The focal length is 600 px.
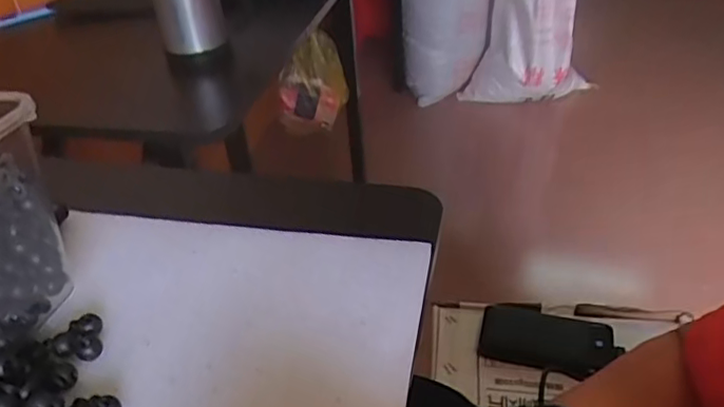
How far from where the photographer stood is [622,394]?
13.00 inches

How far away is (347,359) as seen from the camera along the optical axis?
36.8 centimetres

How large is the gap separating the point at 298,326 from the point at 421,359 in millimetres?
376

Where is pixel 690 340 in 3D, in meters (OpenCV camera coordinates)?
(0.197, 0.082, 0.357)

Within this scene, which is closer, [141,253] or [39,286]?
[39,286]

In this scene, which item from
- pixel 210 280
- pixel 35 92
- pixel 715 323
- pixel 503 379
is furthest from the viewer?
pixel 35 92

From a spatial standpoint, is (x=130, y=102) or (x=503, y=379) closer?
(x=503, y=379)

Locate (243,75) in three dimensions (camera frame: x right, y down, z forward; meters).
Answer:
(-0.164, -0.177, 0.823)

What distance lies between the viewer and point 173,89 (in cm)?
76.2

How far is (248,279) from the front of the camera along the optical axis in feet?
1.367

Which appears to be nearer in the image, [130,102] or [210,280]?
[210,280]

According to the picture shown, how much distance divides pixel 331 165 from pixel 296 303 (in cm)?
103.2

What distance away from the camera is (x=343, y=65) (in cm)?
123.6

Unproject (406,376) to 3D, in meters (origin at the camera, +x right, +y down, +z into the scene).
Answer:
(0.027, 0.104, 0.358)

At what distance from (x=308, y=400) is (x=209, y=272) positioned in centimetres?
13.3

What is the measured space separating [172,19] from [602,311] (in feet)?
2.138

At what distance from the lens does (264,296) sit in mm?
403

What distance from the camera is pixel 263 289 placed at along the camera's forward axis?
1.337ft

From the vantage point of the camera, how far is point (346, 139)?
4.502 feet

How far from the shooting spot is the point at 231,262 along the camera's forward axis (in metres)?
0.435

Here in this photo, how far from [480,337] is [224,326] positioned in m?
0.438

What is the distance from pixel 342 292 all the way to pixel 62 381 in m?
0.177

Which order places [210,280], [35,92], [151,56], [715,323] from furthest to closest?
[35,92]
[151,56]
[210,280]
[715,323]
